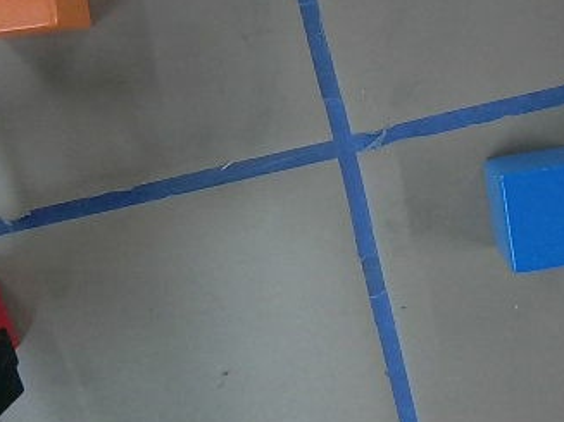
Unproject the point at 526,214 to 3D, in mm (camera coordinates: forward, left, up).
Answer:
(372, -116, -2)

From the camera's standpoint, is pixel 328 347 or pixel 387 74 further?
pixel 328 347

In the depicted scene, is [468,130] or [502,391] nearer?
[468,130]

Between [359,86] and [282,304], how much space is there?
5.02 inches

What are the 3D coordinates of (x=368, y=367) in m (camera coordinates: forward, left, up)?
(0.450, -0.049, -0.088)

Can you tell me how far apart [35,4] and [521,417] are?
13.21 inches

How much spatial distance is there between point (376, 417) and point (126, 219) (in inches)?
7.03

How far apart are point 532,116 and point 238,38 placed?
0.524 ft

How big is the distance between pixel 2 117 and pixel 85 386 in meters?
0.16

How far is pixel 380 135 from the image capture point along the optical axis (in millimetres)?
421

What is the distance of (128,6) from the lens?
1.377 feet

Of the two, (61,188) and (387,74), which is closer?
(387,74)

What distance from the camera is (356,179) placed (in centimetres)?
42.7

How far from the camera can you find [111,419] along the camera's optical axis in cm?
47.2

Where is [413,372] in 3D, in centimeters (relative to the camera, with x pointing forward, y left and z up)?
(44.8, -7.3, -9.1)

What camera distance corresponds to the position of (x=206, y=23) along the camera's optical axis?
417mm

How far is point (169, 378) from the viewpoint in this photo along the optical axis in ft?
1.52

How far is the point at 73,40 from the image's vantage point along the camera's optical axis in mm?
427

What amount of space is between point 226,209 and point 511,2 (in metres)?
0.19

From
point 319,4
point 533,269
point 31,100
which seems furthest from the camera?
point 31,100

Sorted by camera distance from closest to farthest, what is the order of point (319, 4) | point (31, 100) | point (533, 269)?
point (533, 269) < point (319, 4) < point (31, 100)

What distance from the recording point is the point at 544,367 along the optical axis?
43.9 centimetres

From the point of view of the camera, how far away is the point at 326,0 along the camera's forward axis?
40.8cm
